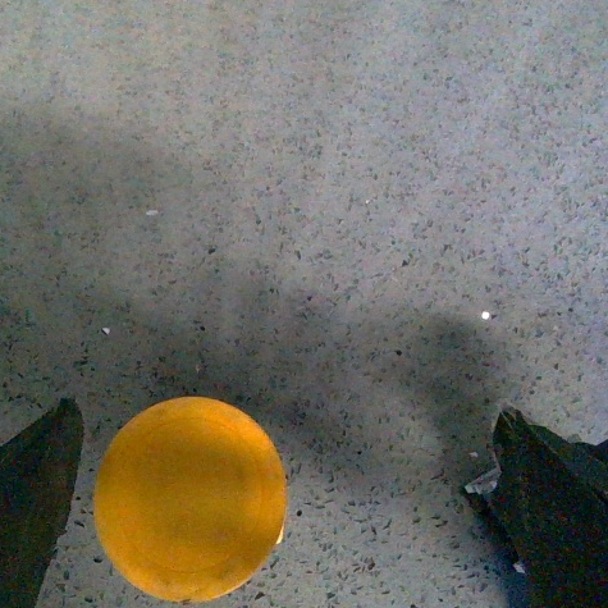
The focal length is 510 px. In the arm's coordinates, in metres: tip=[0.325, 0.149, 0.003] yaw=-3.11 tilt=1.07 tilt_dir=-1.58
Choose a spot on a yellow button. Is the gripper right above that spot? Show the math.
Yellow button: at (191, 501)
Going straight down, the gripper lands at: (281, 424)
Gap right in the picture ≈ -0.018 m
Gap up in the picture ≈ -0.016 m
Picture right, in the arm's axes = (cos(yaw), sin(yaw)) = (cos(-3.11), sin(-3.11)) = (-1.000, -0.032)
Picture up, in the arm's axes = (-sin(yaw), cos(yaw)) = (0.032, -1.000)
Move = gap right * picture right + gap up * picture up = -0.018 * (-1.000, -0.032) + (-0.016) * (0.032, -1.000) = (0.017, 0.017) m
Target = tip + move = (0.325, 0.149) + (0.017, 0.017) = (0.342, 0.166) m
Length of the move = sqrt(0.017^2 + 0.017^2) = 0.024 m
Lined up (within 0.02 m)? 0.024 >= 0.02, so no
